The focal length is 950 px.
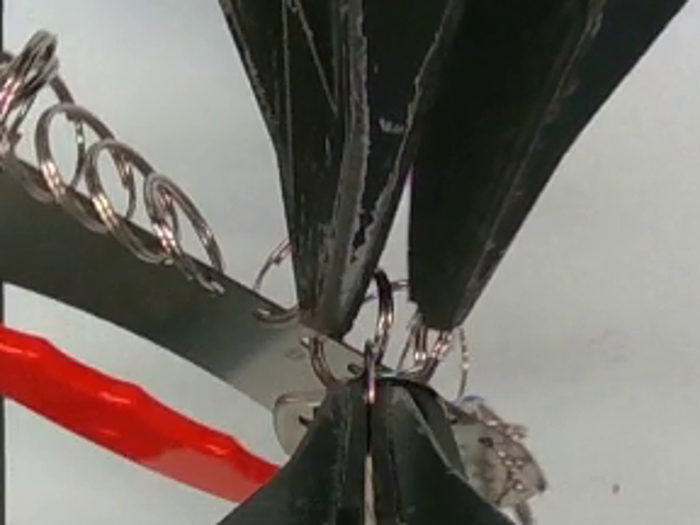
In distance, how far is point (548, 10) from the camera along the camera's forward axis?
0.395 feet

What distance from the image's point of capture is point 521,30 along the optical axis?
0.406ft

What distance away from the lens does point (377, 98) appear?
12.2 centimetres

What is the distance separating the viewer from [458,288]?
0.144 m

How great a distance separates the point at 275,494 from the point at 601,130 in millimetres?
393

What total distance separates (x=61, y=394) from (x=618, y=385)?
0.306m

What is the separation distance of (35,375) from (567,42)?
0.357ft

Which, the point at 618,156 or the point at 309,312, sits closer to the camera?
the point at 309,312

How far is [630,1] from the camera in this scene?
11.7 cm

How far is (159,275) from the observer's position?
0.161 m

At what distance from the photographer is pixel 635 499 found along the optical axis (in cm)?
41.0

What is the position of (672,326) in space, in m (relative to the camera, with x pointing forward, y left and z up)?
(0.439, -0.151, -0.030)

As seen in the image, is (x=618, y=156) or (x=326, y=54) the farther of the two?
(x=618, y=156)

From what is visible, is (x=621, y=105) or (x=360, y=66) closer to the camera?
(x=360, y=66)

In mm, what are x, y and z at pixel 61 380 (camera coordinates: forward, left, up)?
(172, 52, -21)

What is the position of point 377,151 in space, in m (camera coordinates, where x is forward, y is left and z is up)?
(0.128, -0.004, 0.015)

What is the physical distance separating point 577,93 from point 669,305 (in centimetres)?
34.3

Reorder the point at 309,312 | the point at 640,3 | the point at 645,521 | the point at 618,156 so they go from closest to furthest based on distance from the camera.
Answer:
the point at 640,3
the point at 309,312
the point at 645,521
the point at 618,156

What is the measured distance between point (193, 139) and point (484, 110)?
0.284 metres

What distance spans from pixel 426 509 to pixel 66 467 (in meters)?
0.287

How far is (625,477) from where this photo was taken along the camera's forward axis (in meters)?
0.412

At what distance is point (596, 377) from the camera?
1.382ft

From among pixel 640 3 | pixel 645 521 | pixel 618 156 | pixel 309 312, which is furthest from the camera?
pixel 618 156
